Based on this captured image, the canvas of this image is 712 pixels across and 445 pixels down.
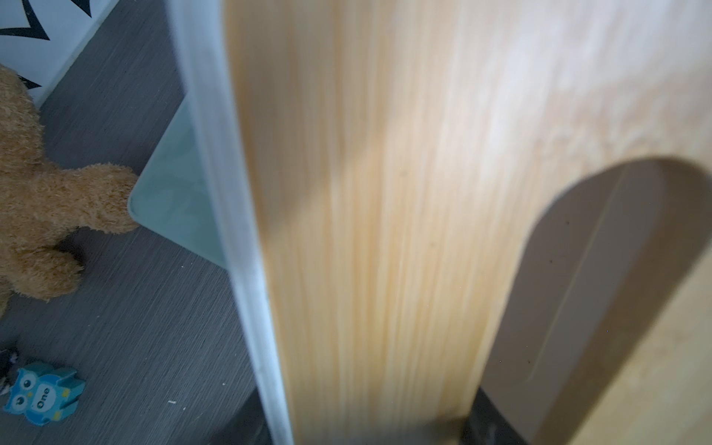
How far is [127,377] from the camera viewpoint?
1.066 feet

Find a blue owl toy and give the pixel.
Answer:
(42, 393)

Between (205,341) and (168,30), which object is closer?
(205,341)

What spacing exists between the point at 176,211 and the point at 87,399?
14.31 inches

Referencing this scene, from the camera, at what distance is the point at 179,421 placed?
32.1 centimetres

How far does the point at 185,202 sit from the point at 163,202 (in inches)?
0.54

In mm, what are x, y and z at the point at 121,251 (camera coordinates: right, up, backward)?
(-333, -48, -341)

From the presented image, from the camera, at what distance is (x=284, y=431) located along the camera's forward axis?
0.06 metres

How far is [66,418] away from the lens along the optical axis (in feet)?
1.03

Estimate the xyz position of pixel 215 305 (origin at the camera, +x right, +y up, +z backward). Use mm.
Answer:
(-201, -116, -339)

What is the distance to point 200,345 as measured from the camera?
0.33m

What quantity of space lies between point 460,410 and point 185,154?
190 millimetres

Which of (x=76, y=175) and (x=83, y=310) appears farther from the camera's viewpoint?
(x=83, y=310)

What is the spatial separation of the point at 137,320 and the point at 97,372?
7.4 cm

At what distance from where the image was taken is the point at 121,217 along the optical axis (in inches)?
10.81

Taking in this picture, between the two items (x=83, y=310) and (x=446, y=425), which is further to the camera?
(x=83, y=310)

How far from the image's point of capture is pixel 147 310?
0.34m

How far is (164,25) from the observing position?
1.255ft
